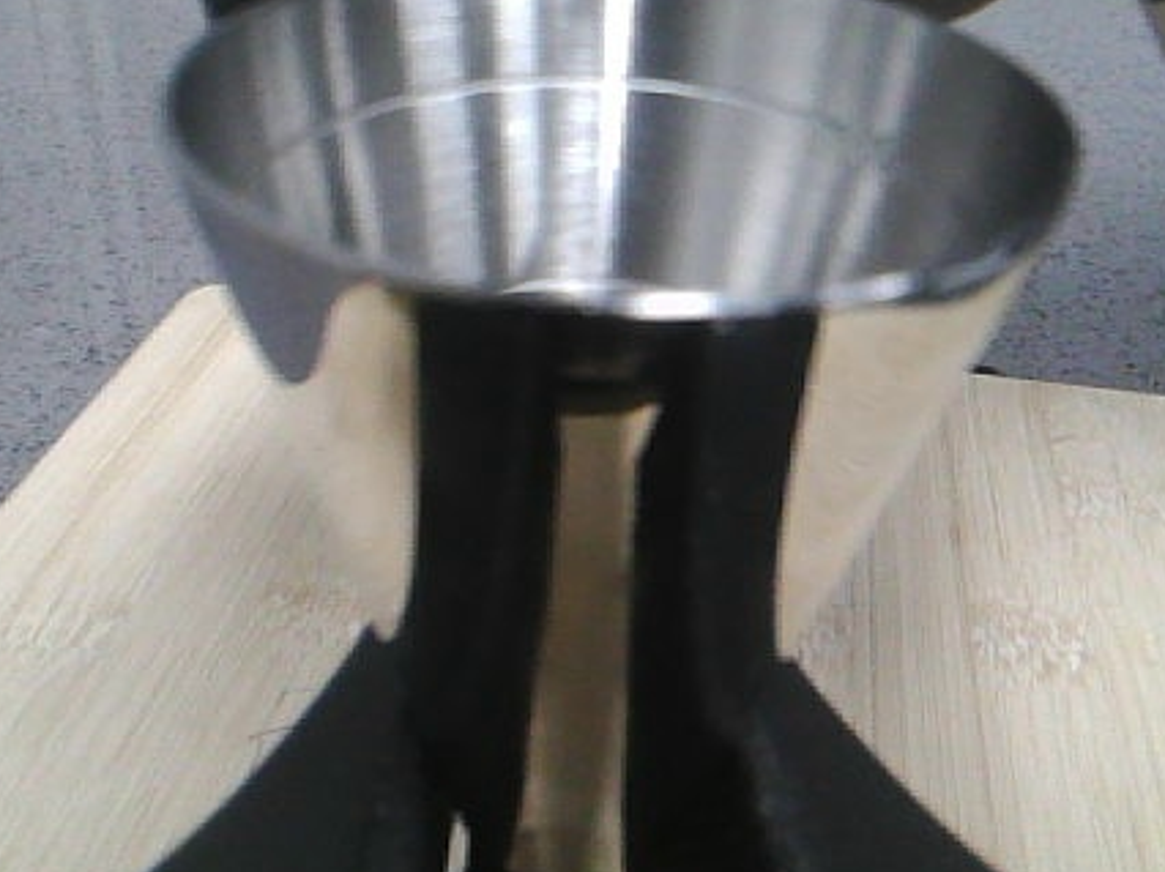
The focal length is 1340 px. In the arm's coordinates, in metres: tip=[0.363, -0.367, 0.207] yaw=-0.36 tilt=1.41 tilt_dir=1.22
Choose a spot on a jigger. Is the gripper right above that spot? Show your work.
Jigger: at (608, 203)
Going straight down, the gripper lands at: (565, 670)
Offset right in the picture: about 0.004 m
Offset up in the picture: about 0.005 m
Picture right, in the arm's axes = (cos(yaw), sin(yaw)) = (cos(-0.36), sin(-0.36)) = (0.936, -0.352)
Picture up, in the arm's axes = (-sin(yaw), cos(yaw)) = (0.352, 0.936)
Move = offset right * picture right + offset up * picture up = 0.004 * (0.936, -0.352) + 0.005 * (0.352, 0.936) = (0.006, 0.003) m
Target = tip + move = (0.363, -0.367) + (0.006, 0.003) = (0.369, -0.364) m
Length of the move = sqrt(0.006^2 + 0.003^2) = 0.007 m
Lined up (within 0.02 m)? 0.007 < 0.02, so yes
